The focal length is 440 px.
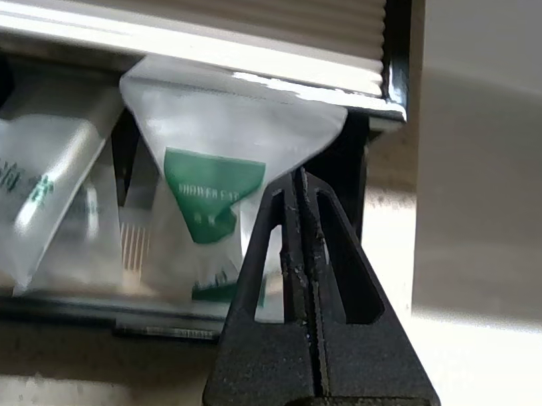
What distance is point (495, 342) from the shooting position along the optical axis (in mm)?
357

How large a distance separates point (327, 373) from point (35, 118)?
0.133 m

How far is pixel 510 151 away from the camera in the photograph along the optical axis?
1.268 feet

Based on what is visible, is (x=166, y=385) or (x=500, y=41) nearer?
(x=166, y=385)

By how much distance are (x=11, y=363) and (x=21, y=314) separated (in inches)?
1.94

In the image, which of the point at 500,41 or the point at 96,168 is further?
the point at 500,41

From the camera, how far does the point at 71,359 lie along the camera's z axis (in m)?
0.180

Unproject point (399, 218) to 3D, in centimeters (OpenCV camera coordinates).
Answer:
(6.5, 0.8, 22.2)

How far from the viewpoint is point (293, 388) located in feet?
0.229

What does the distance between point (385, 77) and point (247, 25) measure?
1.98 inches

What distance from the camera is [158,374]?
18.6cm

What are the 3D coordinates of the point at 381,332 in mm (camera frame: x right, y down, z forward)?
(21, 24, 81)

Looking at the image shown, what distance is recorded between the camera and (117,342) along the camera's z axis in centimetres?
18.4

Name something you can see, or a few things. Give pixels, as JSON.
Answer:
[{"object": "green label", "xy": [214, 189]}]

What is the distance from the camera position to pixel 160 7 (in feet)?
0.464

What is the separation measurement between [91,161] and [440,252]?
0.294m

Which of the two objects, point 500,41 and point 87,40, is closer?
point 87,40

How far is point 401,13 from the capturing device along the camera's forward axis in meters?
0.160
